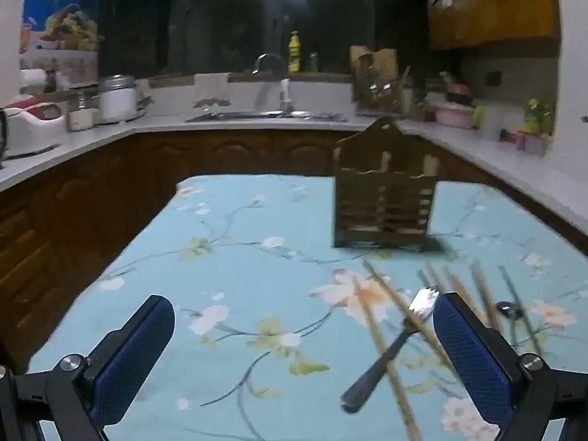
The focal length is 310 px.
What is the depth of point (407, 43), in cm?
185.8
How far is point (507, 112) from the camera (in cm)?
139.7
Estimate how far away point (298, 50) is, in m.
1.782
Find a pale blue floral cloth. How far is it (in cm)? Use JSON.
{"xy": [236, 436], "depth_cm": 18.0}
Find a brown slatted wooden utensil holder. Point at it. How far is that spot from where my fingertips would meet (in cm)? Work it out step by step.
Where the fingertips would meet: at (301, 288), depth ≈ 13.1 cm
Brown slatted wooden utensil holder: at (386, 178), depth ≈ 41.3 cm
Ahead = object depth - fingertip depth = 41.3 - 13.1 = 28.2 cm
Right of the fingertips ≈ 11.5 cm
Down from the fingertips ≈ -7.2 cm
Straight-line distance = sqrt(ahead^2 + right^2 + down^2) = sqrt(28.2^2 + 11.5^2 + (-7.2)^2) = 31.3 cm
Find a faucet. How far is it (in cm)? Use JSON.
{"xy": [287, 105], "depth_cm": 178.5}
